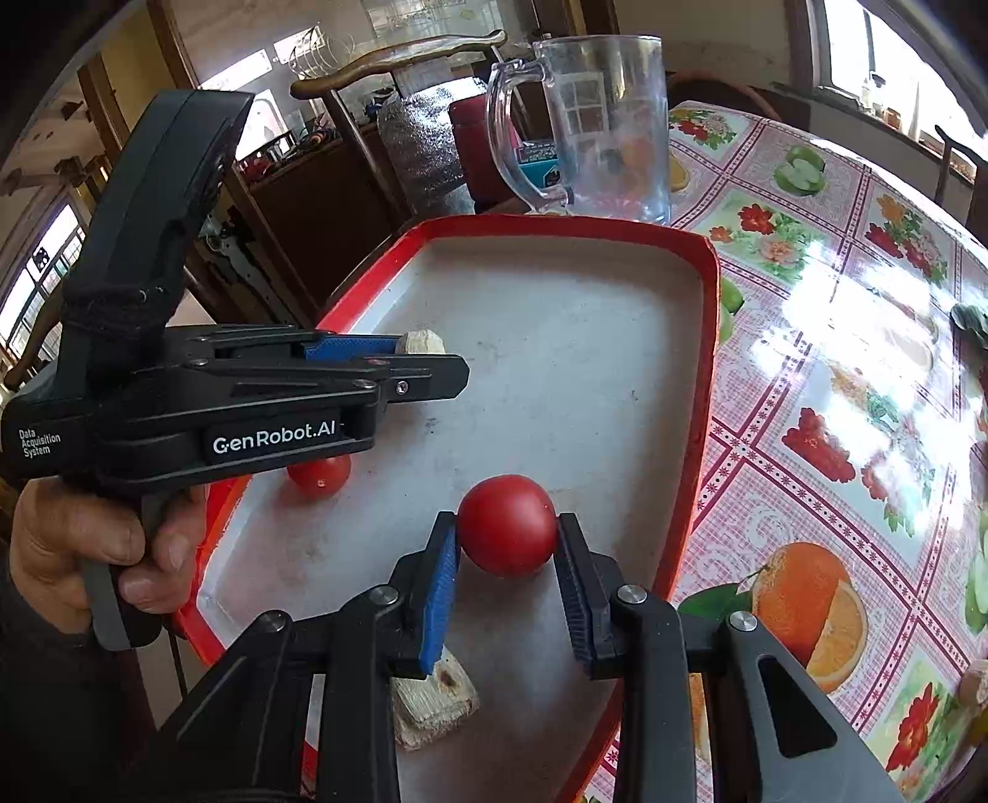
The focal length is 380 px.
**Question:** gripper aperture needed for the red tomato seen at (506, 519)?
[1] 3.0cm
[2] 4.2cm
**Answer:** 1

**Question:** Please report the distance between the lens and the tray seen at (581, 324).
[1] 7.6cm
[2] 12.1cm
[3] 4.7cm
[4] 19.4cm
**Answer:** 4

**Question:** I want to know how far the tray seen at (581, 324) is from the red tomato seen at (506, 519).
[1] 12.6cm
[2] 25.9cm
**Answer:** 1

